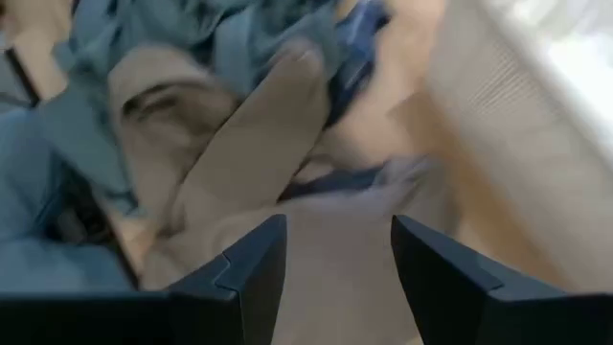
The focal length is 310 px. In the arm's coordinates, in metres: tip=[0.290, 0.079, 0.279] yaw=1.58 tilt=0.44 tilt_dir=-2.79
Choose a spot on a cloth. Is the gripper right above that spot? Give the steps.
Cloth: at (198, 154)
Going straight down, the gripper lands at: (352, 201)
Offset right in the image ~ -0.171 m
Offset up in the image ~ 0.052 m
Image right, in the arm's axes = (cos(yaw), sin(yaw)) = (cos(1.58), sin(1.58)) = (-0.009, 1.000)
Image up, in the arm's axes = (-sin(yaw), cos(yaw)) = (-1.000, -0.009)
Move = offset right * image right + offset up * image up = -0.171 * (-0.009, 1.000) + 0.052 * (-1.000, -0.009) = (-0.050, -0.171) m
New position = tip + move = (0.290, 0.079) + (-0.050, -0.171) = (0.240, -0.092) m
Length of the move = sqrt((-0.050)**2 + (-0.171)**2) = 0.178 m
Lined up (within 0.02 m)? 0.178 >= 0.02, so no
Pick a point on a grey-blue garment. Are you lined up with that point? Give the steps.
Grey-blue garment: at (233, 32)
Going straight down, the gripper lands at: (352, 201)
Offset right in the image ~ -0.133 m
Offset up in the image ~ 0.191 m
Image right, in the arm's axes = (cos(yaw), sin(yaw)) = (cos(1.58), sin(1.58)) = (-0.009, 1.000)
Image up, in the arm's axes = (-sin(yaw), cos(yaw)) = (-1.000, -0.009)
Move = offset right * image right + offset up * image up = -0.133 * (-0.009, 1.000) + 0.191 * (-1.000, -0.009) = (-0.190, -0.135) m
New position = tip + move = (0.290, 0.079) + (-0.190, -0.135) = (0.100, -0.056) m
Length of the move = sqrt((-0.190)**2 + (-0.135)**2) = 0.233 m
Lined up (within 0.02 m)? 0.233 >= 0.02, so no
